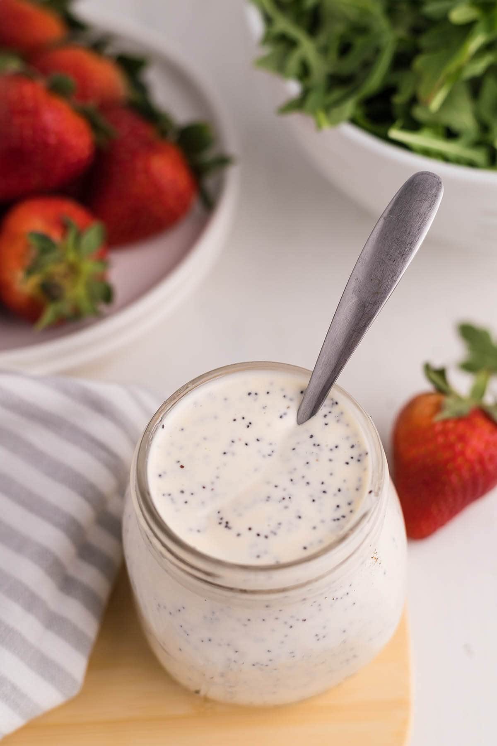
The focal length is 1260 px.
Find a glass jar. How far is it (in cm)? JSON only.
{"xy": [266, 601], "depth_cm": 32.0}
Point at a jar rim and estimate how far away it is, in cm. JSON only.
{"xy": [226, 565], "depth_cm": 31.2}
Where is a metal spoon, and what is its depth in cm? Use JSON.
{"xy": [372, 280], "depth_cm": 34.0}
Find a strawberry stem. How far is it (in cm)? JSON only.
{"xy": [68, 274], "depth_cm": 48.9}
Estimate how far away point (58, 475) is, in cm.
39.2
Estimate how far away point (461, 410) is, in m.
0.415
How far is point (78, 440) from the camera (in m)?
0.401
